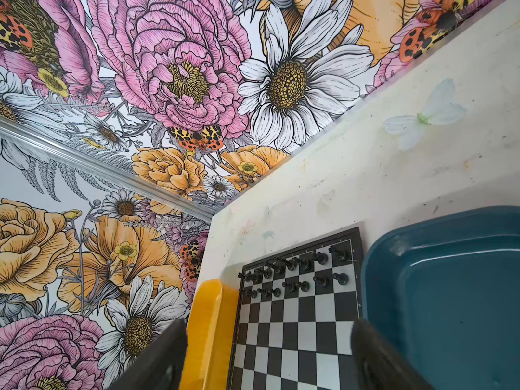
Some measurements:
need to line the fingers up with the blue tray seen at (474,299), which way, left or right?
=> right
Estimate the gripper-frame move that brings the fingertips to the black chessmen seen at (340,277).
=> 0.106 meters right, then 0.136 meters down, then 0.173 meters forward
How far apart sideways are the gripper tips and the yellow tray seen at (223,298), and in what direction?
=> 0.096 meters left
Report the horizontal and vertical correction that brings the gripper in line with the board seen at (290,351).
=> 0.039 meters right, then 0.261 meters down
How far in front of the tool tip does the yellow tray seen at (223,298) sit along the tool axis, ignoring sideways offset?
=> approx. 0.293 meters
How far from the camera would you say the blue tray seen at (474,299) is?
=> approx. 0.218 meters
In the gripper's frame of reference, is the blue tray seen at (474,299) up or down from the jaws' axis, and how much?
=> 0.088 meters down
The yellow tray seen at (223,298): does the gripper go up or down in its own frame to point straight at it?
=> down
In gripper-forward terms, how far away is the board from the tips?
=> approx. 0.151 meters
